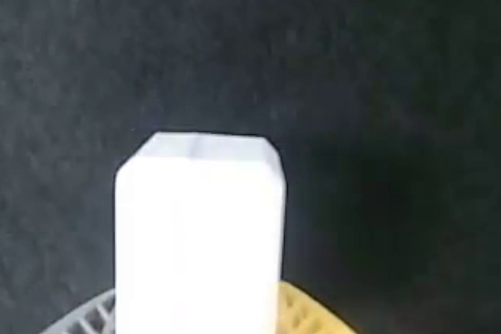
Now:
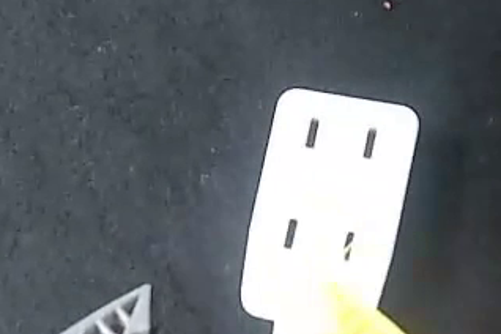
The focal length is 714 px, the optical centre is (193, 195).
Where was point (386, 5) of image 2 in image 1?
out of view
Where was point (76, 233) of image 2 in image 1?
out of view
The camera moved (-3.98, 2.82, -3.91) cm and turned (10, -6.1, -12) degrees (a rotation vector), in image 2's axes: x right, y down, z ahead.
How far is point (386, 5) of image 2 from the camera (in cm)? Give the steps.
Match in image 1: out of view, so can't triangulate
Depth: about 16.7 cm
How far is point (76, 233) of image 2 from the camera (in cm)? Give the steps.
Match in image 1: out of view, so can't triangulate
Depth: about 18.5 cm
